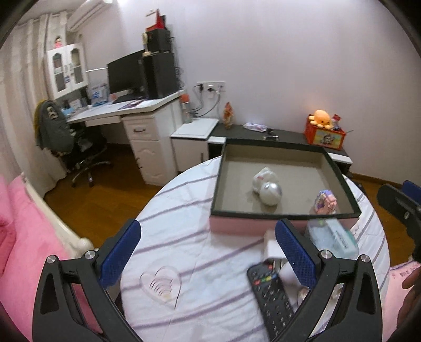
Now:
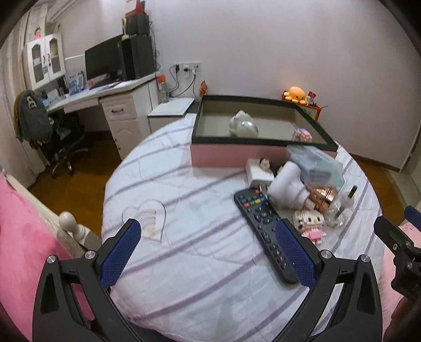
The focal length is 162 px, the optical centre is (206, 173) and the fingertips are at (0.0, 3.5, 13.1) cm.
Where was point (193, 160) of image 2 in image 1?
[211, 227]
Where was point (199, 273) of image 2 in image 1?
[205, 337]
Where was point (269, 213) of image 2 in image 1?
[277, 291]
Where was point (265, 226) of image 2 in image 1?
[270, 304]
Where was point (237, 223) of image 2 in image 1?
[245, 298]
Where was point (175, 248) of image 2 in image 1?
[187, 315]
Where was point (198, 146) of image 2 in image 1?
[217, 219]
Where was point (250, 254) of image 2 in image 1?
[251, 325]
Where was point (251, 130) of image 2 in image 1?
[275, 195]
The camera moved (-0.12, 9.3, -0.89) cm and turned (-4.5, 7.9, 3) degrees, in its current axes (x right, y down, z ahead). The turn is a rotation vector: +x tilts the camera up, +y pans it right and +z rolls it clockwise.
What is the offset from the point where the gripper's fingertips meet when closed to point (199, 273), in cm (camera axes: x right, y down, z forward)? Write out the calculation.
Match in image 1: (205, 337)
Lens distortion: too large to triangulate
Depth ~ 15.2 cm
Right of the camera ~ -0.8 cm
Down from the camera ~ 11.0 cm
Offset = (right, down, depth) - fingertips = (-0.8, 11.0, 15.2) - (0.0, 3.5, 13.1) = (-0.8, 7.5, 2.1) cm
Would the fingertips close on that exact spot? no
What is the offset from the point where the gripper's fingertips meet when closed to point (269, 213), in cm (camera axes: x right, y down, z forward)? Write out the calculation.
Match in image 1: (277, 291)
Lens distortion: too large to triangulate
Depth ~ 19.9 cm
Right of the camera ~ 8.3 cm
Down from the camera ~ 5.3 cm
Offset = (right, down, depth) - fingertips = (8.3, 5.3, 19.9) - (0.0, 3.5, 13.1) = (8.3, 1.8, 6.8) cm
Would the fingertips close on that exact spot? no
